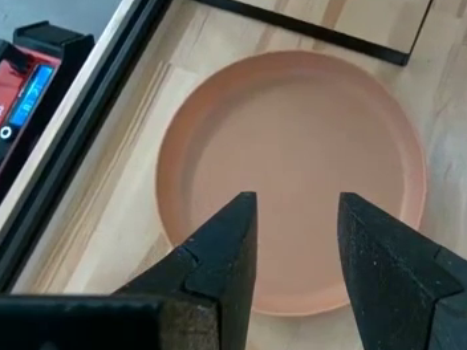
Operator: What forward distance along the tool axis separates the fingertips from the terracotta plate at (x=292, y=131) (inches)? Tell me briefly.
Robot: Approximately 8 in.
Operator: aim check on the terracotta plate at (x=292, y=131), tolerance 1.1 in
(Y/N)
Robot: N
